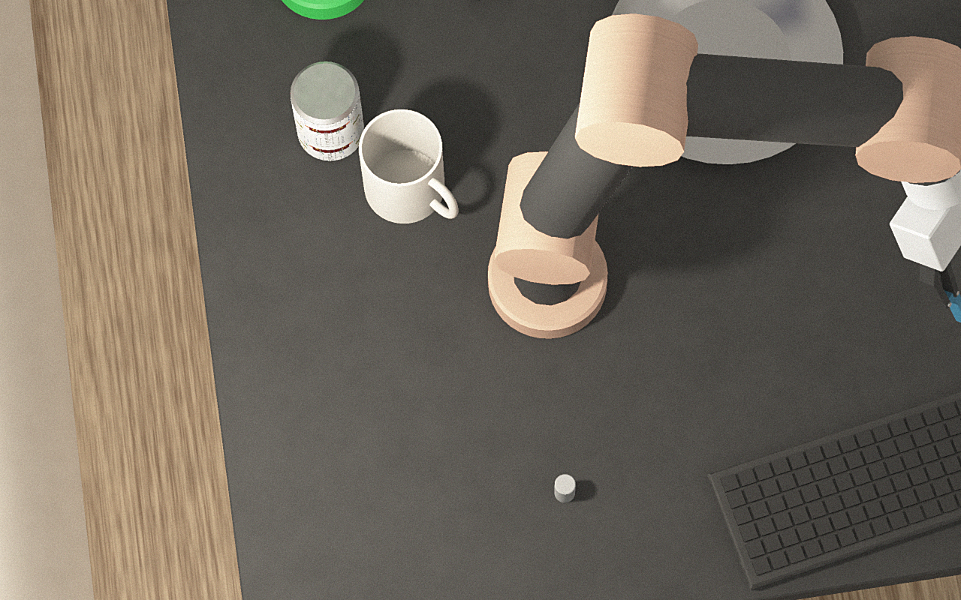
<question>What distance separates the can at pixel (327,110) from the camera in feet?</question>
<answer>9.8</answer>
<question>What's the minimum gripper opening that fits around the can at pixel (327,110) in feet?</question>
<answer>0.2</answer>
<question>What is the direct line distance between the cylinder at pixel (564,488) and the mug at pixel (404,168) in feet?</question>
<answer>1.4</answer>
